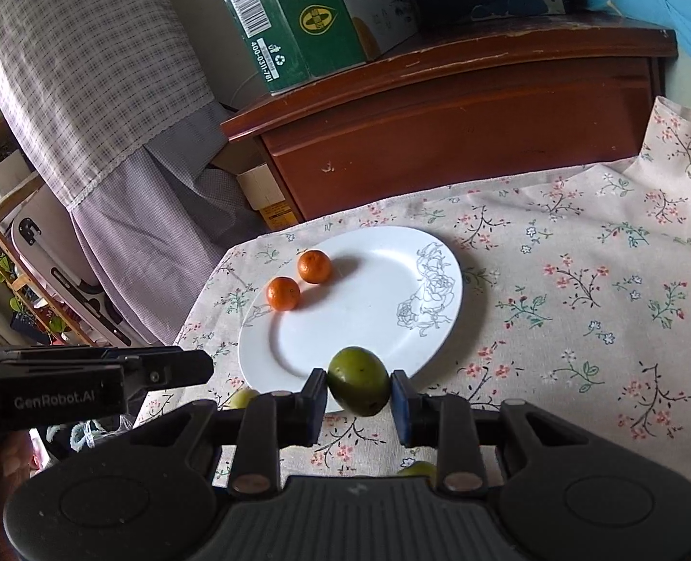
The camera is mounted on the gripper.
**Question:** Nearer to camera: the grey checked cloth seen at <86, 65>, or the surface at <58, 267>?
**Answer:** the grey checked cloth seen at <86, 65>

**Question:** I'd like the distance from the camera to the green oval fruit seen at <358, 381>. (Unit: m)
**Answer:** 0.134 m

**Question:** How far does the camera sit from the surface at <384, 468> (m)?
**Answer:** 0.201 m

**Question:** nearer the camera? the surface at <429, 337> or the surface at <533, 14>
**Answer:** the surface at <429, 337>

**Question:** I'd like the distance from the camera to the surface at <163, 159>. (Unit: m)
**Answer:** 0.517 m

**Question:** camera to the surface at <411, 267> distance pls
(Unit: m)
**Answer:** 0.321 m

